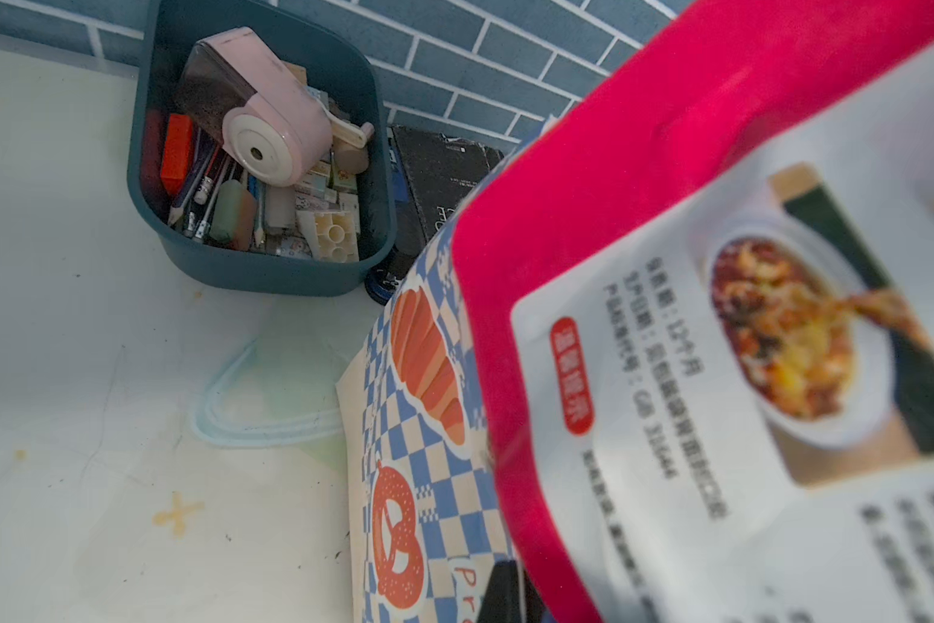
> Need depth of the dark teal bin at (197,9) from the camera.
About 328 millimetres
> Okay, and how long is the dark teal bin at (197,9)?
About 238 millimetres
